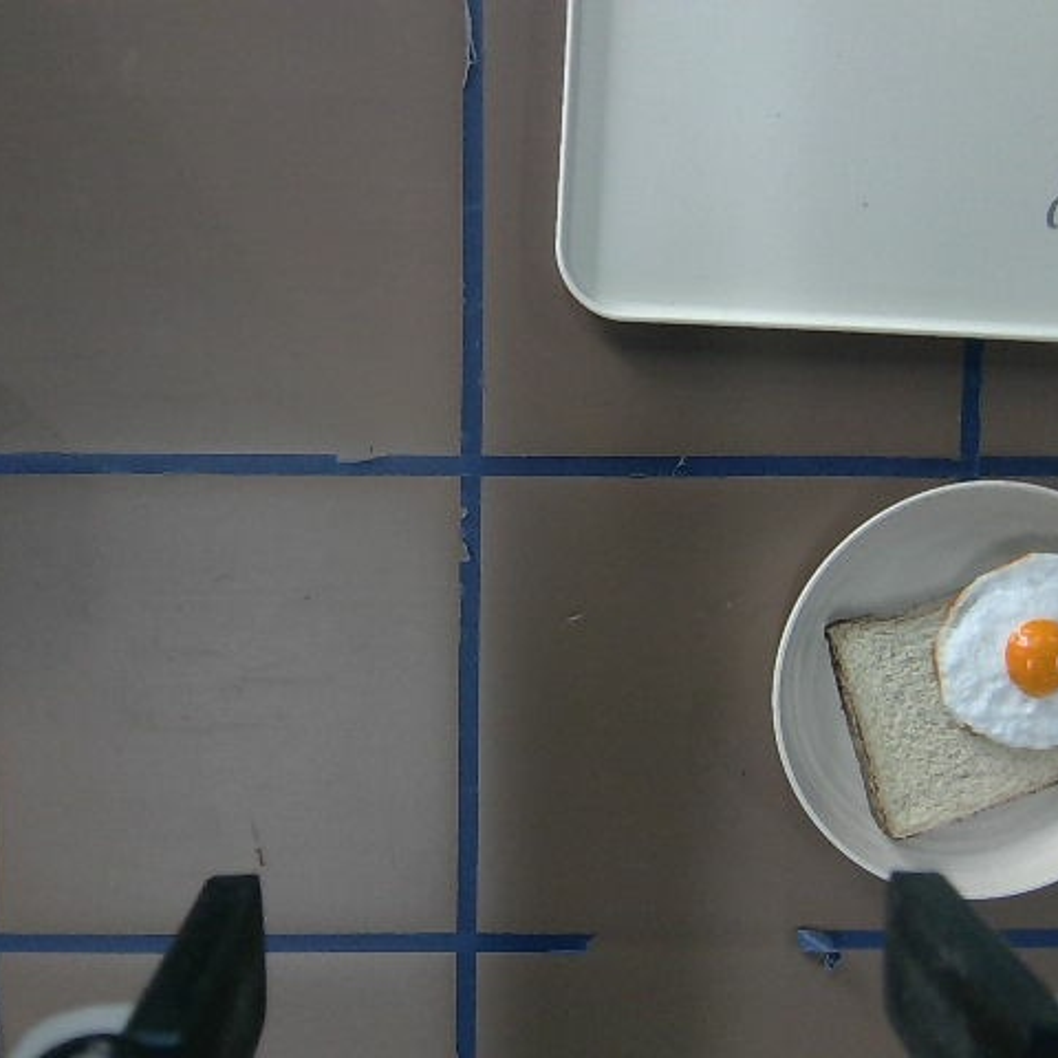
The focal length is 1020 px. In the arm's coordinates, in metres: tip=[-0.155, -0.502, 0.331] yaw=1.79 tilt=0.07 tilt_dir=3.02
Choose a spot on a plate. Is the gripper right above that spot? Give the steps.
Plate: at (929, 545)
Spot straight below the gripper: (501, 620)
Offset right in the picture ≈ 0.205 m
Offset up in the picture ≈ 0.031 m
Picture right, in the arm's axes = (cos(yaw), sin(yaw)) = (cos(1.79), sin(1.79)) = (-0.217, 0.976)
Picture up, in the arm's axes = (-sin(yaw), cos(yaw)) = (-0.976, -0.217)
Move = offset right * picture right + offset up * picture up = 0.205 * (-0.217, 0.976) + 0.031 * (-0.976, -0.217) = (-0.075, 0.193) m
Target = tip + move = (-0.155, -0.502) + (-0.075, 0.193) = (-0.230, -0.309) m
Distance to move = sqrt((-0.075)^2 + 0.193^2) = 0.207 m
Lined up (within 0.02 m)? 0.207 >= 0.02, so no
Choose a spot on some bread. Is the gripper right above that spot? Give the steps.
Bread: at (933, 772)
Spot straight below the gripper: (501, 620)
Offset right in the picture ≈ 0.204 m
Offset up in the picture ≈ -0.076 m
Picture right, in the arm's axes = (cos(yaw), sin(yaw)) = (cos(1.79), sin(1.79)) = (-0.217, 0.976)
Picture up, in the arm's axes = (-sin(yaw), cos(yaw)) = (-0.976, -0.217)
Move = offset right * picture right + offset up * picture up = 0.204 * (-0.217, 0.976) + (-0.076) * (-0.976, -0.217) = (0.030, 0.216) m
Target = tip + move = (-0.155, -0.502) + (0.030, 0.216) = (-0.125, -0.286) m
Distance to move = sqrt(0.030^2 + 0.216^2) = 0.218 m
Lined up (within 0.02 m)? 0.218 >= 0.02, so no
